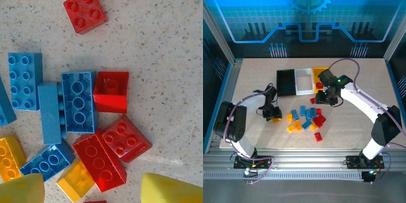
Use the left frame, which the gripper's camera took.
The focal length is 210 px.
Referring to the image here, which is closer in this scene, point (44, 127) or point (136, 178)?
point (44, 127)

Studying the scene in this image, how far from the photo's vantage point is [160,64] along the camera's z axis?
213 millimetres

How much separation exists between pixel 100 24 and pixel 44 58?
0.074 m

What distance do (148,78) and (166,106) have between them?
3.4cm

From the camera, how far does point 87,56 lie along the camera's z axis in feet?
0.739

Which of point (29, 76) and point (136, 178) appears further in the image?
point (136, 178)

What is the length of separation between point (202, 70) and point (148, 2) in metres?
0.083

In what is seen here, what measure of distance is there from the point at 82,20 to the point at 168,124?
13.6 cm

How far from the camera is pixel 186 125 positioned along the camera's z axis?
221 mm

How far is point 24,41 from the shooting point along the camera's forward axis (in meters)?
0.236

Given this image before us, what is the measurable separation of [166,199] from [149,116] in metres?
0.163

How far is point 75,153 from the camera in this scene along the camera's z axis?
0.256 m

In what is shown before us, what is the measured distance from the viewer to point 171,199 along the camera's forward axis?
2.63 inches

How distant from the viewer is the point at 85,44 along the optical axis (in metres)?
0.223

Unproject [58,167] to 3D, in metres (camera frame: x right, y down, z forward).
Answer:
(-0.051, 0.078, 0.243)

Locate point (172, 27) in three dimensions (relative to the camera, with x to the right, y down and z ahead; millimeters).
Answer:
(66, -70, 203)

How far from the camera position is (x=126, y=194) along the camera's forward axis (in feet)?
0.830

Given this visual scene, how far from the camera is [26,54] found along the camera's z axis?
0.218m

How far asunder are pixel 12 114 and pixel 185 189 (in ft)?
0.749

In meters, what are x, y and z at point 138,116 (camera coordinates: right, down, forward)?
(0.039, 0.017, 0.229)
